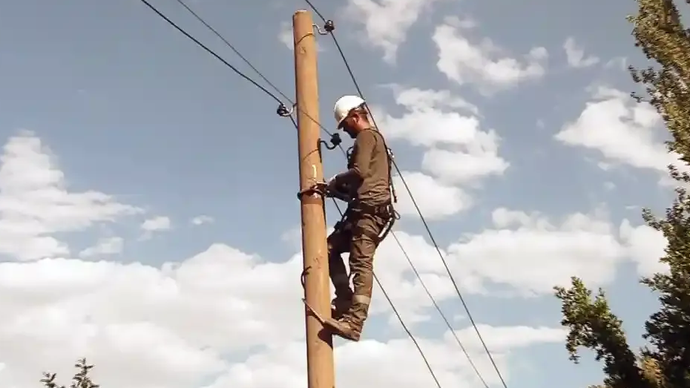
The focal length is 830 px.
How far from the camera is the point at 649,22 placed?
67.5 ft

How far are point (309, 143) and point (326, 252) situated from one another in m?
0.82

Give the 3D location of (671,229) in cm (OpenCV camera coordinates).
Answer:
(711, 78, 1838)

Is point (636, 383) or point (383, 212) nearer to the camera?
point (383, 212)

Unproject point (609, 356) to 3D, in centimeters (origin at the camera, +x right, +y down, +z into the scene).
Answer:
(545, 335, 1731)

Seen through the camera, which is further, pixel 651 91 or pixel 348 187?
pixel 651 91

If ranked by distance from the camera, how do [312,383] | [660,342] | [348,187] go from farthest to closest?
[660,342]
[348,187]
[312,383]

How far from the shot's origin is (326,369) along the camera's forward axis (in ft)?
17.9

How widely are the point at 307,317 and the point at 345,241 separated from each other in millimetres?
984

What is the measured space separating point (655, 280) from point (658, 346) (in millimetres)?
1900

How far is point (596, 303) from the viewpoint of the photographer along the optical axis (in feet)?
56.9

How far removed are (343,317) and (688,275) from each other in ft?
37.7

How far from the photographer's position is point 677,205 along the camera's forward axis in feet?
61.2

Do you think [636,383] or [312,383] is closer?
[312,383]

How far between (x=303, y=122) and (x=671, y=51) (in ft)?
53.0

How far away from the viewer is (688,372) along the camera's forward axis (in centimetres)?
1584

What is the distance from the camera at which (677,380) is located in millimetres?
16018

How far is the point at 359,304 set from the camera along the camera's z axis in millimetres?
5901

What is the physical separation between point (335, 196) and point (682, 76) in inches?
617

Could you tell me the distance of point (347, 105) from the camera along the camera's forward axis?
6.76 m

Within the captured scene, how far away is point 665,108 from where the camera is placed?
19.0 m

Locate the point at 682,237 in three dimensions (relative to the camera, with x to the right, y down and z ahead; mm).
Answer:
(6769, 866, 16929)

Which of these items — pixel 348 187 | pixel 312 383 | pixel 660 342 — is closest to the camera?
pixel 312 383
